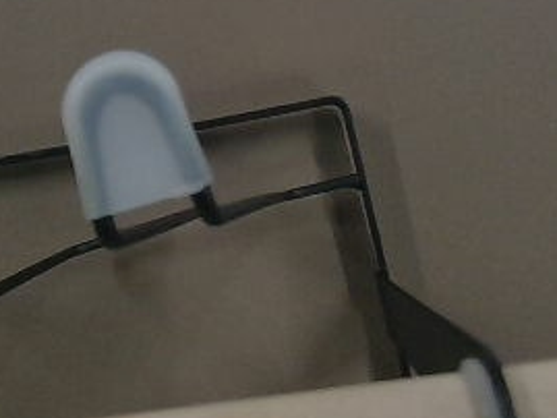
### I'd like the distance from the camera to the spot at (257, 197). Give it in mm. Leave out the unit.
307

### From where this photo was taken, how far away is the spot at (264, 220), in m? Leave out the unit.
0.308

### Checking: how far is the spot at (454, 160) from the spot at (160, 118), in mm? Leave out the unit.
174

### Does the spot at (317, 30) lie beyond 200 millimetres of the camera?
yes

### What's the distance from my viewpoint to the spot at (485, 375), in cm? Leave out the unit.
13.0

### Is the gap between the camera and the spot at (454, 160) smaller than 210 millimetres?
no

